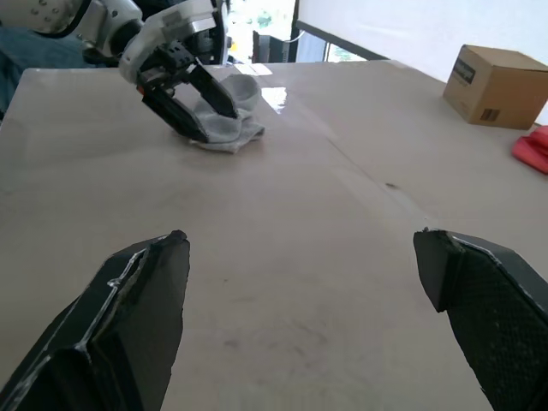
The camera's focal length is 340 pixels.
Work out how far the socks at pixel <230, 130> is from the camera's viewpoint. (Unit: meters)
Answer: Approx. 0.411 m
Work out how far the surface at <498, 77> is from the camera's viewpoint. (Unit: meters)
Answer: Approx. 0.510 m
Work out how far the surface at <294, 178> is from the camera's viewpoint. (Unit: meters)
Answer: Approx. 0.362 m
Work out how far the surface at <189, 63> is from the camera's viewpoint. (Unit: meters)
Answer: Approx. 0.374 m
Work out how far the surface at <344, 151> is from the camera's viewpoint. (Unit: meters)
Answer: Approx. 0.423 m
Work out how far the surface at <243, 278> is from the camera's viewpoint. (Unit: meters)
Answer: Approx. 0.249 m
depth of the surface at <450, 222>
(Unit: meters)
Answer: Approx. 0.323 m
Along the viewing direction, how far away is the surface at <210, 180>? (Unit: meters)
Answer: Approx. 0.343 m
